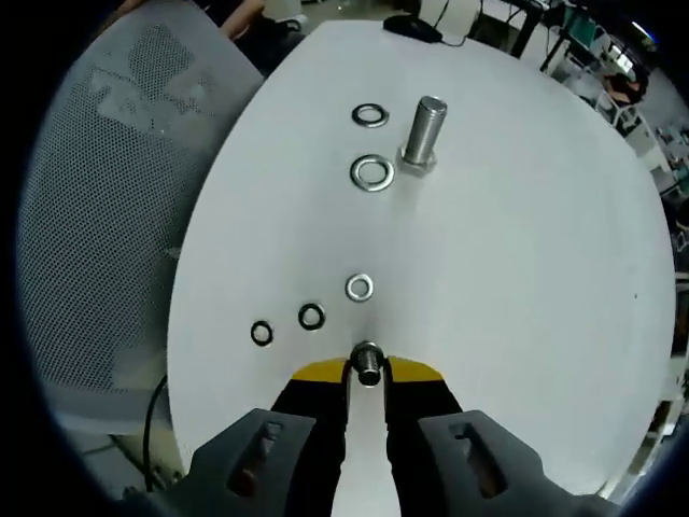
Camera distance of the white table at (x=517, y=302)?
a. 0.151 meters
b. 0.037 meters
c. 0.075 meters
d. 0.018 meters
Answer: a
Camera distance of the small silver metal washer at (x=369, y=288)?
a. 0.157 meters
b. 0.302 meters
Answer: a
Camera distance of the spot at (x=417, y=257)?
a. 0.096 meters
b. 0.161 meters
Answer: b
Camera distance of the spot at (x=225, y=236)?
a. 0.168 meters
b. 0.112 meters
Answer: a
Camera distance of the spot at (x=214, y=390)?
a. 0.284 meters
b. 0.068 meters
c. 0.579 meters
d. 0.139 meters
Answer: d
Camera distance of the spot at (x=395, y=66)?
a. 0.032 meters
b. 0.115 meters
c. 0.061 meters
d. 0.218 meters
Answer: d
